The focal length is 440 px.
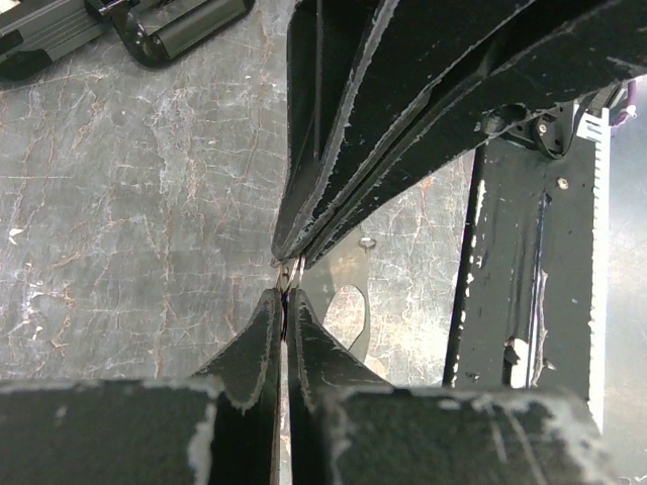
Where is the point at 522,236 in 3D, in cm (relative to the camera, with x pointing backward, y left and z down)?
(-39.4, -17.2, -0.5)

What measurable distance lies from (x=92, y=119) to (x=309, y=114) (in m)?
0.27

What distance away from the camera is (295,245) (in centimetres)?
13.3

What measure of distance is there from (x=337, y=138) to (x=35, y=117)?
32.2cm

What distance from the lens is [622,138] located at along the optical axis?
1.511ft

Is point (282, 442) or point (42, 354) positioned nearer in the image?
point (282, 442)

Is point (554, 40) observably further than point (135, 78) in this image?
No

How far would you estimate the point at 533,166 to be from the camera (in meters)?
0.42

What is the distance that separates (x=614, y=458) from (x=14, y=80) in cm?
53.2

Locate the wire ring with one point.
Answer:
(288, 273)

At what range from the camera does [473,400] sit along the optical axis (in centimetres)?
3.4

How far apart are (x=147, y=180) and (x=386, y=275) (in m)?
0.20

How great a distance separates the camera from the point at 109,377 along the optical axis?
27.9cm

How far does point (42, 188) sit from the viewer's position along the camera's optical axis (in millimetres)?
305

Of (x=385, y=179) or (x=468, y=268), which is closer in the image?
(x=385, y=179)

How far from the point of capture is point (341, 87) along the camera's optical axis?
0.386 feet

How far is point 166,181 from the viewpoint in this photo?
331mm

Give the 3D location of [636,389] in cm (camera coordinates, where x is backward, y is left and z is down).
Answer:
(-37.3, -25.4, 12.0)
